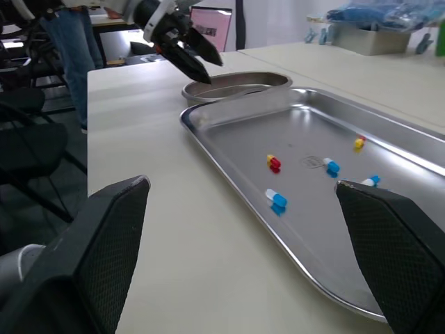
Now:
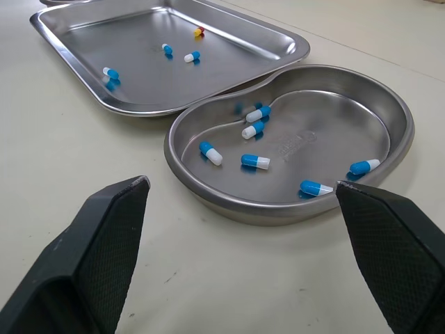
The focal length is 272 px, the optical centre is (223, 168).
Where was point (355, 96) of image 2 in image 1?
out of view
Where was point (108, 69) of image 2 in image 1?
[273, 192]
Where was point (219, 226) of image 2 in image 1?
out of view
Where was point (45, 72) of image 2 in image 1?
[195, 182]
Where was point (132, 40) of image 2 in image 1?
[281, 146]
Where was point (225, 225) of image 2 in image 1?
out of view
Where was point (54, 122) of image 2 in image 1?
[220, 268]
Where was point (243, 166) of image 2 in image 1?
out of view
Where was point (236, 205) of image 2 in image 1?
out of view
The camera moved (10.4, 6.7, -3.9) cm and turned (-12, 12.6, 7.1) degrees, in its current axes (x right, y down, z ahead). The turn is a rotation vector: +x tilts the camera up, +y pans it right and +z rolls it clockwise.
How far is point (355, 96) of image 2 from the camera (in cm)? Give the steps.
In image 1: out of view, so can't triangulate
Depth by eye ≈ 22.0 cm
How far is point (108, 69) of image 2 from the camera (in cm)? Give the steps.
In image 1: (273, 192)
Lens distortion: small
With the camera's turn undone = (273, 192) rotated by (12, -12.6, -7.1) degrees = (212, 132)
Shift in x = 212 - 108 = 104 px
Pixels from centre = 212 - 223 = -11 px
Depth = (focal length * move right - pixels from centre * move ahead) / shift = (272 * 10.4 - (-11) * (-3.9)) / 104 = (2828.8 - 42.9) / 104 = 2785.9 / 104 = 26.8 cm
